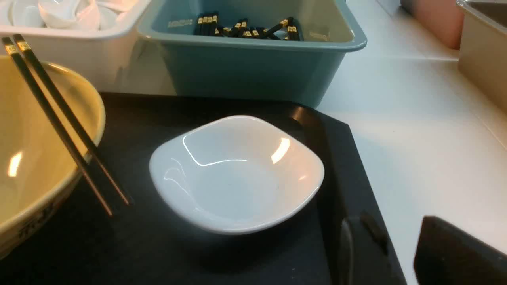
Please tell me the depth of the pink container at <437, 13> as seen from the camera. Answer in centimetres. 60.0
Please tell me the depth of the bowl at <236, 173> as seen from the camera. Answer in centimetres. 31.9
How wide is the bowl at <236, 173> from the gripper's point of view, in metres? 0.125
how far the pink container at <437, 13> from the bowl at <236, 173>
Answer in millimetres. 490
